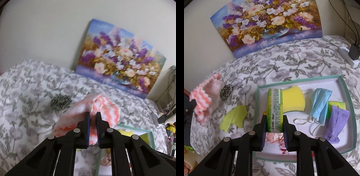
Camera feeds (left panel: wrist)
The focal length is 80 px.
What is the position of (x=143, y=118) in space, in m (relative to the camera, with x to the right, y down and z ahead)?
(0.343, 0.185, 0.404)

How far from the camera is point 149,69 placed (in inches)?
17.98

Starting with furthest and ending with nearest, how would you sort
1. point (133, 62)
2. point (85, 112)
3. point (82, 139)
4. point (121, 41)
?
1. point (133, 62)
2. point (121, 41)
3. point (85, 112)
4. point (82, 139)

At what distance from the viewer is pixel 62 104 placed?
0.313 meters

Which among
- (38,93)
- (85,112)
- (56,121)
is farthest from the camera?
(38,93)

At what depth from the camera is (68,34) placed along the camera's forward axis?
475mm

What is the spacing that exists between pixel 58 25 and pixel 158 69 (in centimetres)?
79.4

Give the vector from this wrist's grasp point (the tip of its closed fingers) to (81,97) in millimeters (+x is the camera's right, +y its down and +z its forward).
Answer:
(-35, 5, 279)

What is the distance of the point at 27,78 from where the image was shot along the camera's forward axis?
1.309 ft

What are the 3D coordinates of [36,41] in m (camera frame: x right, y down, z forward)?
(-0.425, -0.386, 0.514)

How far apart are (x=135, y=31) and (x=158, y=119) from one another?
1.961ft

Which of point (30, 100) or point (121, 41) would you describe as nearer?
point (30, 100)

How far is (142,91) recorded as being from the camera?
542 millimetres

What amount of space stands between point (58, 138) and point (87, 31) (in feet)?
1.869

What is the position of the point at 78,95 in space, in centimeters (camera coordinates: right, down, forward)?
(-4.7, 3.7, 41.5)

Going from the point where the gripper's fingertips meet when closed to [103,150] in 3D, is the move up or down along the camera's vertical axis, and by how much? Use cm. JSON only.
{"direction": "down", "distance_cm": 17.7}

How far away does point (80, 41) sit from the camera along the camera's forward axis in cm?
49.5

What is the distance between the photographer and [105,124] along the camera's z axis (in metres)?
0.087

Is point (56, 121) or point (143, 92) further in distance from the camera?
point (143, 92)

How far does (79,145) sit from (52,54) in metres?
0.651

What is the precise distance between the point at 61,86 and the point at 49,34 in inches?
17.00

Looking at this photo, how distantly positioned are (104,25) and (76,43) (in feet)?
0.733

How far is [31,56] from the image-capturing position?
23.04 inches

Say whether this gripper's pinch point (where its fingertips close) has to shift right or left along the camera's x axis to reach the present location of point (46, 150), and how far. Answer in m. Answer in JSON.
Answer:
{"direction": "left", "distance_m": 0.040}

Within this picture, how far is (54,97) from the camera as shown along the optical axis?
0.321m

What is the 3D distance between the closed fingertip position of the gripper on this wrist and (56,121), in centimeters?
21.0

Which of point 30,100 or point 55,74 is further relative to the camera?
point 55,74
